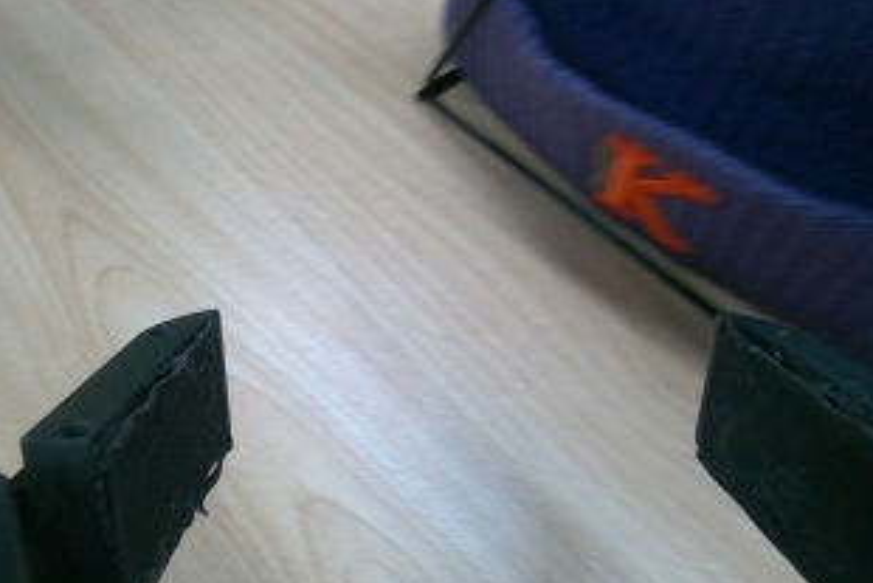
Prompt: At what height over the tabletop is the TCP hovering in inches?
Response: 2.3 inches

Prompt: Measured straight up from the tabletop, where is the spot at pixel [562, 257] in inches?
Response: 0.0 inches

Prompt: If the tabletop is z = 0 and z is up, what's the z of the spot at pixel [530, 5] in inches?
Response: 2.1 inches

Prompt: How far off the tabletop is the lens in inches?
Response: 6.2 inches

